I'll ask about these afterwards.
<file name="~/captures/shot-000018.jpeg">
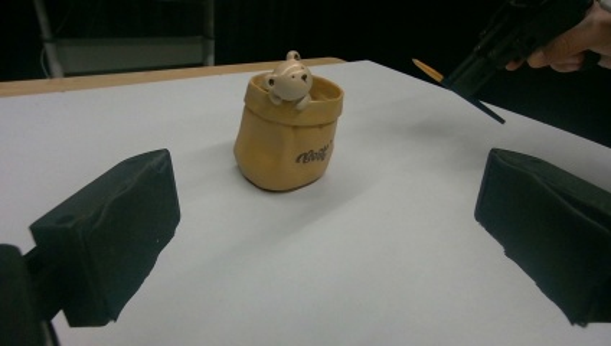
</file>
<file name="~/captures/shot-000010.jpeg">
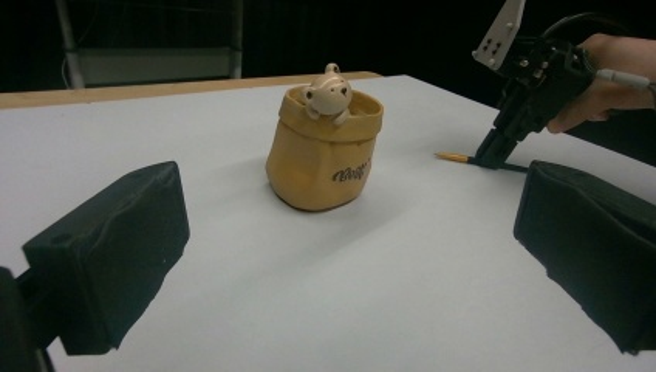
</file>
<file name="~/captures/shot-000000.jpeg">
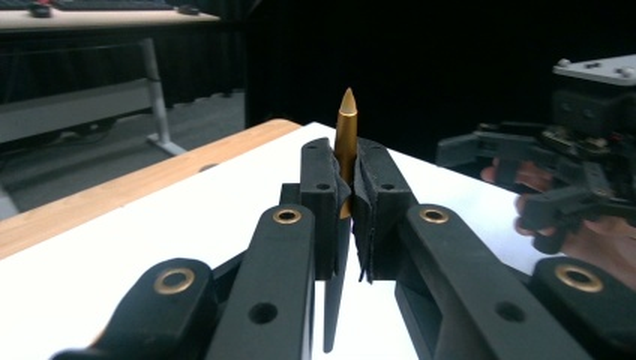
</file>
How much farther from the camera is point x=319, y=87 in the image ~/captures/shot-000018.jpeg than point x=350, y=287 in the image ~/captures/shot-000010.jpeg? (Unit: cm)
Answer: 7.1 centimeters.
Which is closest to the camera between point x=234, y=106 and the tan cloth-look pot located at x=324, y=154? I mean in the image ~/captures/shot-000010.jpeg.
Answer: The tan cloth-look pot located at x=324, y=154.
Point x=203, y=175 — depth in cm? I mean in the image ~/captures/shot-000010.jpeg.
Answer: 27.9 centimeters.
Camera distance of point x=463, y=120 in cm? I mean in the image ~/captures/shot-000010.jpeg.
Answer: 53.5 centimeters.
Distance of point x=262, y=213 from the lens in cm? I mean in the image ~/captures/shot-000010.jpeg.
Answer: 25.2 centimeters.
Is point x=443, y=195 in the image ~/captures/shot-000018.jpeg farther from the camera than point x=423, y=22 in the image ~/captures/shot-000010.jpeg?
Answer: Nope.
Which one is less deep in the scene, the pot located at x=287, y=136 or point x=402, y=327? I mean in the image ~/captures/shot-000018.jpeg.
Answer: Point x=402, y=327.
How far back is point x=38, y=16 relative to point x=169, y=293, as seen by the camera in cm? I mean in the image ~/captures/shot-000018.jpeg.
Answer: 107.4 centimeters.
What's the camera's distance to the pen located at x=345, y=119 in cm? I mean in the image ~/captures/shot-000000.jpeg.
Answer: 10.6 centimeters.
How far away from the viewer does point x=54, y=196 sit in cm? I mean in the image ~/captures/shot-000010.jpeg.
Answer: 22.8 centimeters.
